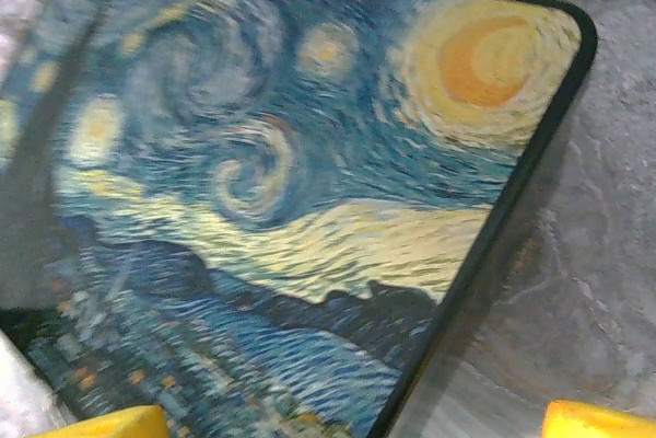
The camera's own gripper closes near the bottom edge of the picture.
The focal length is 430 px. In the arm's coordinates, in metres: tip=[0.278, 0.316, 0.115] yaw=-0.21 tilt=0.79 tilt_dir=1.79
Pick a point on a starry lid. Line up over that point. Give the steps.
Starry lid: pixel (273, 219)
Where the gripper would land: (375, 419)
Offset right in the picture ≈ -0.029 m
Offset up in the picture ≈ 0.056 m
Picture right, in the arm's axes = (cos(yaw), sin(yaw)) = (cos(-0.21), sin(-0.21)) = (0.978, -0.208)
Picture up, in the arm's axes = (-sin(yaw), cos(yaw)) = (0.208, 0.978)
Move = offset right × picture right + offset up × picture up = -0.029 × (0.978, -0.208) + 0.056 × (0.208, 0.978) = (-0.017, 0.061) m
New position = tip + move = (0.278, 0.316) + (-0.017, 0.061) = (0.261, 0.377) m
Distance to move = √((-0.017)² + 0.061²) = 0.063 m
Lined up to begin with (within 0.02 m)? 0.063 ≥ 0.02, so no
